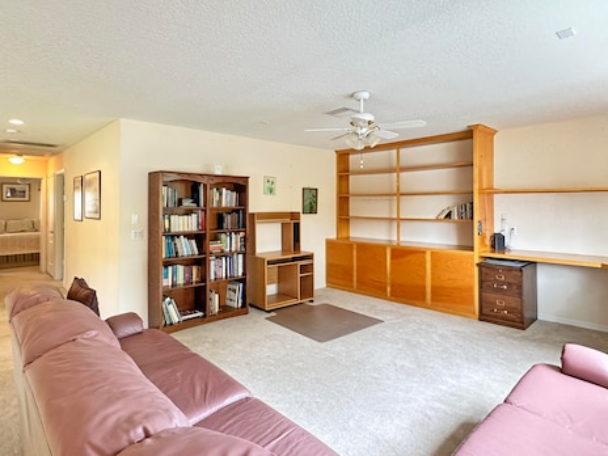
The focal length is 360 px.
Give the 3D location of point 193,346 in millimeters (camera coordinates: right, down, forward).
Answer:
(-1117, 1176, 3540)

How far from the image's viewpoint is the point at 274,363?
10.6 feet

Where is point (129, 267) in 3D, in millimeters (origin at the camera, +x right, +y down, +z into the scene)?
(-2002, 451, 3943)

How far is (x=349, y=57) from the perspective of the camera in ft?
7.80

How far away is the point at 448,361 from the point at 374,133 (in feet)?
7.08

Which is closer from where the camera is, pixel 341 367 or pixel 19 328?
pixel 19 328

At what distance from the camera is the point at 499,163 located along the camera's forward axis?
16.4 ft

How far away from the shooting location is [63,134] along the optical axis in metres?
4.52

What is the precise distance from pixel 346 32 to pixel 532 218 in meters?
3.98

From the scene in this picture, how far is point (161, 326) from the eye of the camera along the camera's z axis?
391 cm

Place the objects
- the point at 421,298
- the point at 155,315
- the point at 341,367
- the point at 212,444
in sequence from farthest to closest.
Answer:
the point at 421,298 → the point at 155,315 → the point at 341,367 → the point at 212,444

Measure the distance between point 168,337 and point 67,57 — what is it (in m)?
2.01

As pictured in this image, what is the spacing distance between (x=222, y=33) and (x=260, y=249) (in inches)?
145

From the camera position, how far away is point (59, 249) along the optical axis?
6197 millimetres

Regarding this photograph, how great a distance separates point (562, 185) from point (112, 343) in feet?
16.6

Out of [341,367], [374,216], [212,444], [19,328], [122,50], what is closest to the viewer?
[212,444]

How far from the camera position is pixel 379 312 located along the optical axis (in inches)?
193

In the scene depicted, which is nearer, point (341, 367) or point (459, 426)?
point (459, 426)

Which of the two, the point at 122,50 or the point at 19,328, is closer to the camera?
the point at 19,328

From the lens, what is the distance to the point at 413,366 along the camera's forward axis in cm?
329

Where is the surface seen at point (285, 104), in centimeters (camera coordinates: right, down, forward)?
(-20, -120, 344)

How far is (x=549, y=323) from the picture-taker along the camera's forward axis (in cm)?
466

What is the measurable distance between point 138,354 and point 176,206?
88.0 inches
